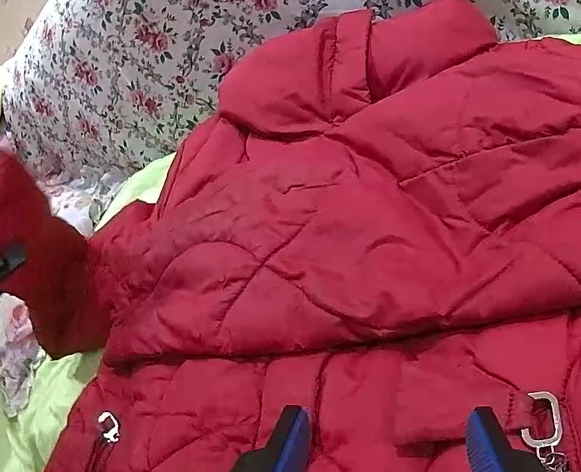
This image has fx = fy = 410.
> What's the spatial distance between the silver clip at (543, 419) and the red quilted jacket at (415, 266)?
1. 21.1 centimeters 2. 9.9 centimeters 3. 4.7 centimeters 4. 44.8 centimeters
2
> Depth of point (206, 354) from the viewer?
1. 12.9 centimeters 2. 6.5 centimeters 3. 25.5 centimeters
3
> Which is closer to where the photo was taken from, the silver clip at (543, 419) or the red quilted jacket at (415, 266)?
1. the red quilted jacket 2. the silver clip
2
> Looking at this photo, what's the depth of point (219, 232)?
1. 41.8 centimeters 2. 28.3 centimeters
2
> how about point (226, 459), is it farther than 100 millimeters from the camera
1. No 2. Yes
2
